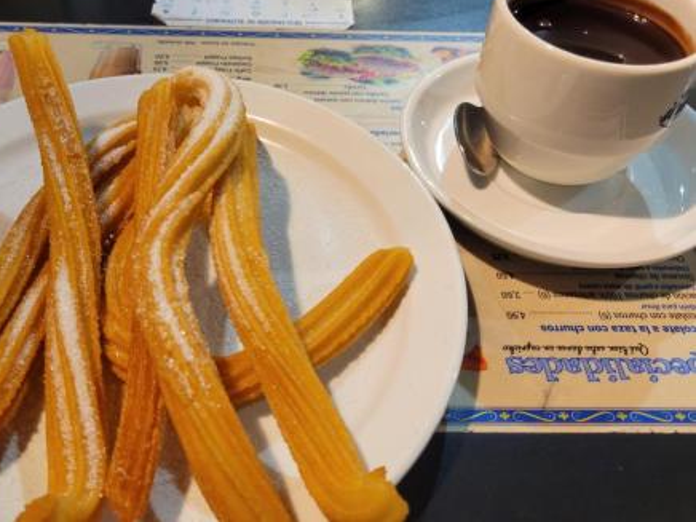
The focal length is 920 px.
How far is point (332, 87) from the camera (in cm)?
51.6
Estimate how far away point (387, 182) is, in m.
0.41
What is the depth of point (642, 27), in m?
0.41
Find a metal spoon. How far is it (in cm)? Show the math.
Location: (474, 139)
Endpoints: (463, 102), (486, 176)
Size in the image = sqrt((486 - 463)**2 + (176 - 102)**2) = 77 px
Physical size ~ 3.7 cm
Distance from the camera = focal length * physical size / size in the image = 920 * 3.7 / 77 = 44.2 cm
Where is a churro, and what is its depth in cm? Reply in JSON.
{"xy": [8, 347], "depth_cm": 35.2}
